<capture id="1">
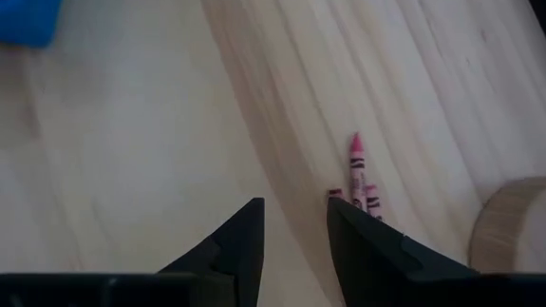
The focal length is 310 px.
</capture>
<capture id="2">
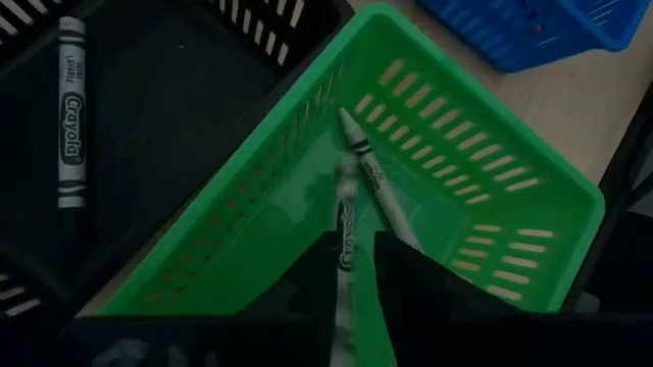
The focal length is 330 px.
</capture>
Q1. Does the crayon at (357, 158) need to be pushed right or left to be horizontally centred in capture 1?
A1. Left

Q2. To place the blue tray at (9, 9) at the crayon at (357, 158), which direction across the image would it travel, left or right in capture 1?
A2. Right

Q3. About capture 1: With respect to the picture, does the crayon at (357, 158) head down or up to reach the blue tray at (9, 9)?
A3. Up

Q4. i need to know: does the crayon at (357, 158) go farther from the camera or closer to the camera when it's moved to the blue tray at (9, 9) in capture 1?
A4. Closer

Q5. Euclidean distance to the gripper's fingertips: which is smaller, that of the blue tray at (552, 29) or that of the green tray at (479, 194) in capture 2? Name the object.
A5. The green tray

